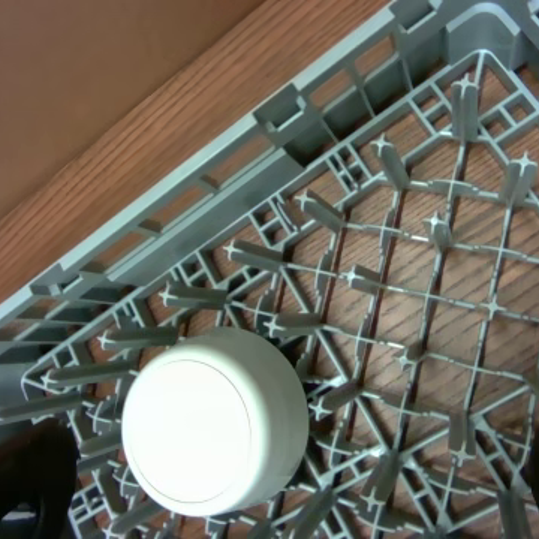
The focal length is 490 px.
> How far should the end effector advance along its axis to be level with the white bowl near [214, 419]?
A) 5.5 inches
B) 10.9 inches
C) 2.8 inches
A) 5.5 inches
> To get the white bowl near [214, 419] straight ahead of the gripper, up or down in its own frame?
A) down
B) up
A) down
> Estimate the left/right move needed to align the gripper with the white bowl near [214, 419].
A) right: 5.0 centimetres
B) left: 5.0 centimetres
B) left: 5.0 centimetres
